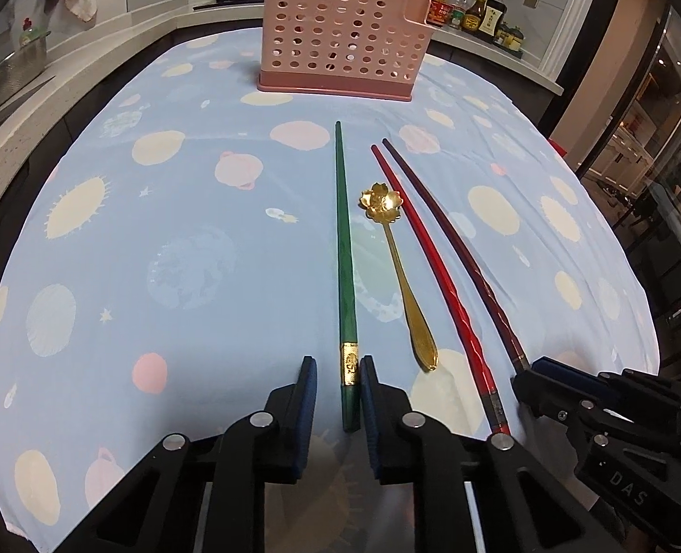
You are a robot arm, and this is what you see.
Is the separation between the point at <359, 200> and the camera under 20 inches? (Y/N)

Y.

From where this photo was taken, how far away is the point at <522, 257>? Round it.

Depth: 8 inches.

Can you tell how far the point at <238, 282> is from the camera? Round it.

Roughly 6 inches.

